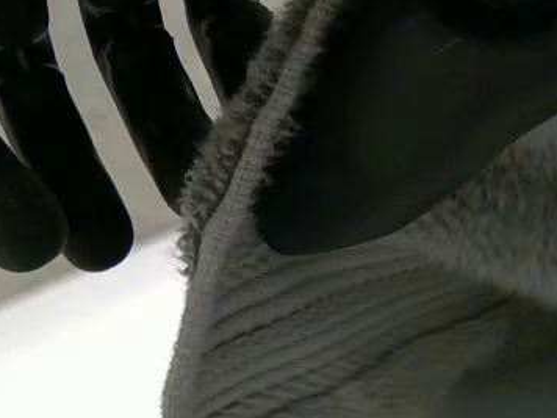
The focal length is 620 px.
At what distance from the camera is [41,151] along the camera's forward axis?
0.442 feet

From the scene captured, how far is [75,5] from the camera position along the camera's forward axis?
63.7 cm

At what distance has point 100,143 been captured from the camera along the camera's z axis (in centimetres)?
66.2

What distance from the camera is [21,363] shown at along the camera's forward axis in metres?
0.429

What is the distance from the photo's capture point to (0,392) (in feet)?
1.273

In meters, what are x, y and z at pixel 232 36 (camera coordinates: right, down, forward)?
(-0.012, -0.042, 0.155)

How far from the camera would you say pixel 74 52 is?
0.641m

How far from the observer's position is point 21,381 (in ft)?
1.300

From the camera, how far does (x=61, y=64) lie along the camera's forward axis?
63.5cm

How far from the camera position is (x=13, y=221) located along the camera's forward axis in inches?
4.22
